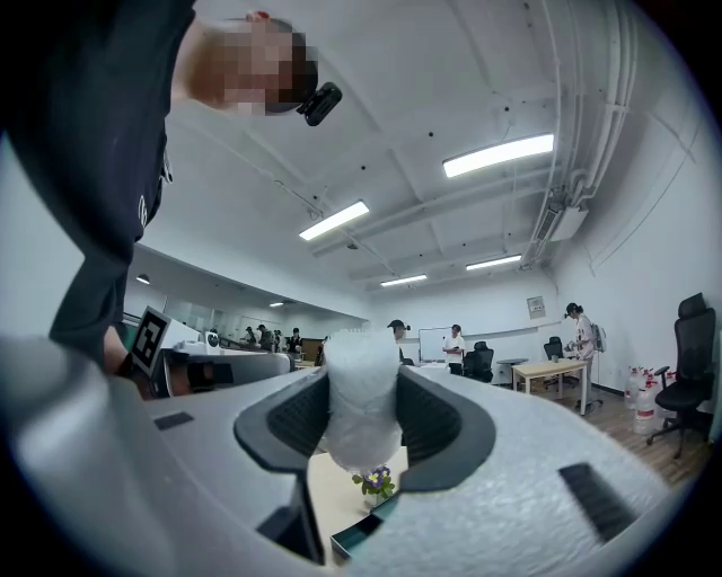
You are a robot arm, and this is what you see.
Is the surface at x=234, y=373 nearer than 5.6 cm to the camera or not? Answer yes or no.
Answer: No
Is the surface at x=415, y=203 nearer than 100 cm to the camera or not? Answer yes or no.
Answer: No
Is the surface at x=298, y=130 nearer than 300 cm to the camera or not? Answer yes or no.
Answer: Yes
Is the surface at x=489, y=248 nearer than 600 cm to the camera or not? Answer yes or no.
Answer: Yes
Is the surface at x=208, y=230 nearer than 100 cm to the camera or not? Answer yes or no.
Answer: No
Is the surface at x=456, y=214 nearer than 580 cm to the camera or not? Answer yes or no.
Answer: Yes
